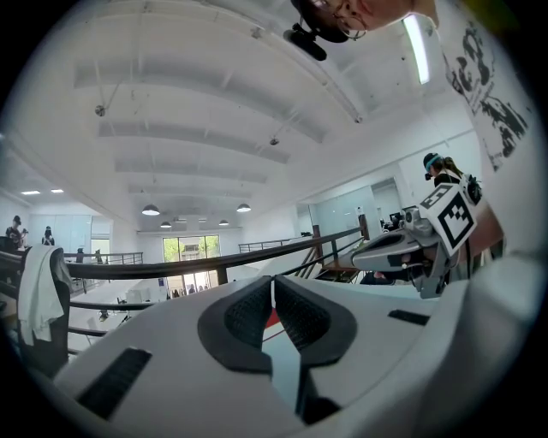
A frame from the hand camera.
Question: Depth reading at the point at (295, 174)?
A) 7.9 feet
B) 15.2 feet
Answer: B

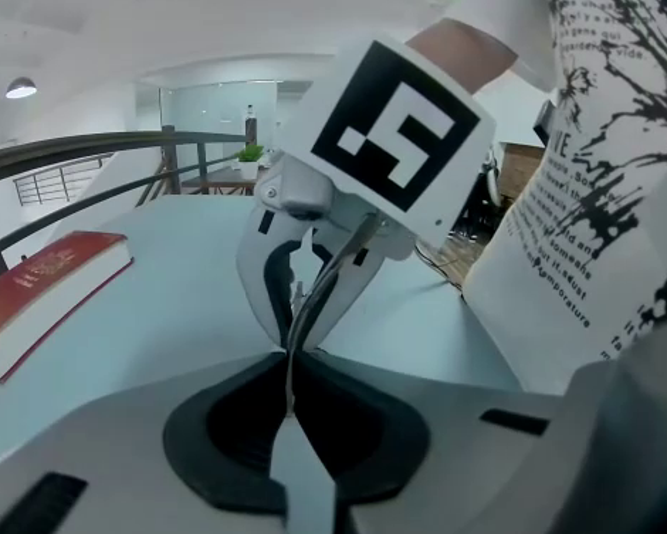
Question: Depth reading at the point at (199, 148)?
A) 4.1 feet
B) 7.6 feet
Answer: A

